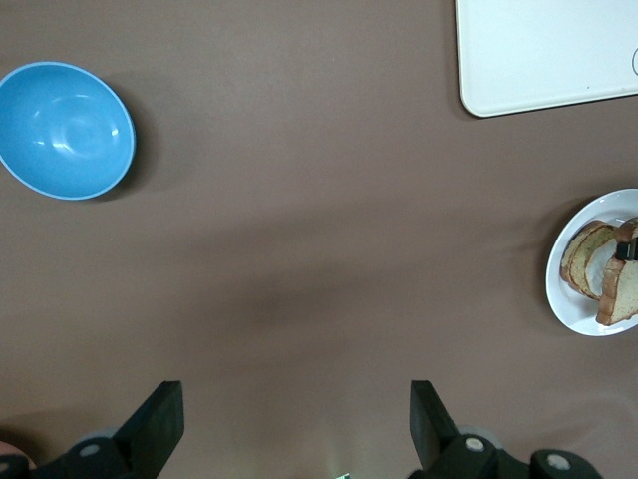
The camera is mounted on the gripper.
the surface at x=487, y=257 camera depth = 0.552 m
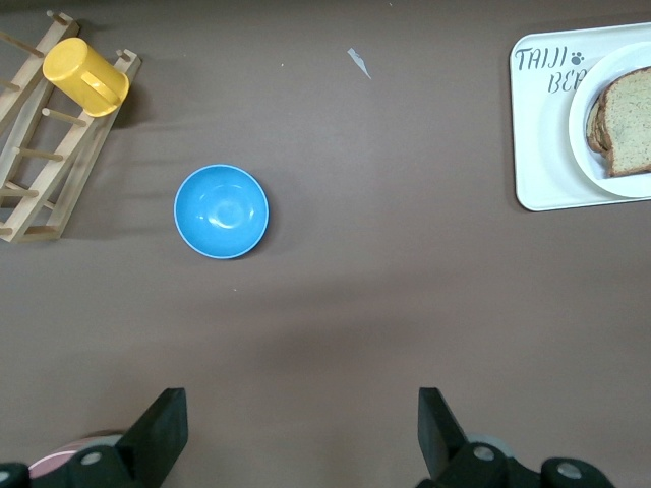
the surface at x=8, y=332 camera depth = 0.627 m
